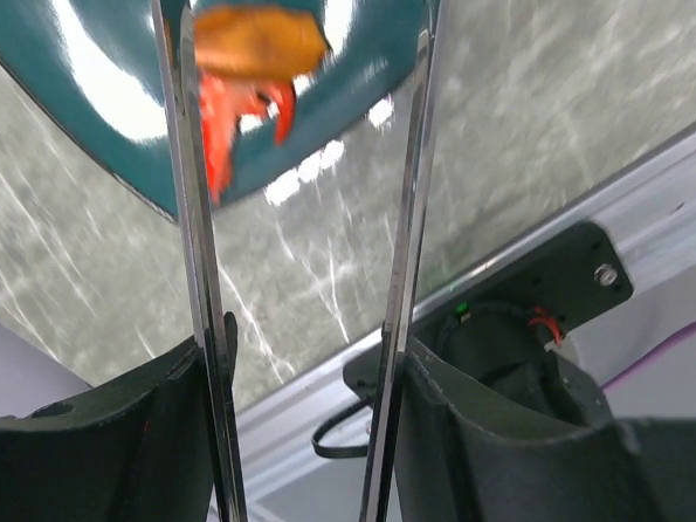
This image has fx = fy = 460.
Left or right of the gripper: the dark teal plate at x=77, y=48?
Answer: Left
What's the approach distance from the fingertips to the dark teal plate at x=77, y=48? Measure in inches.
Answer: Approx. 5.2 inches
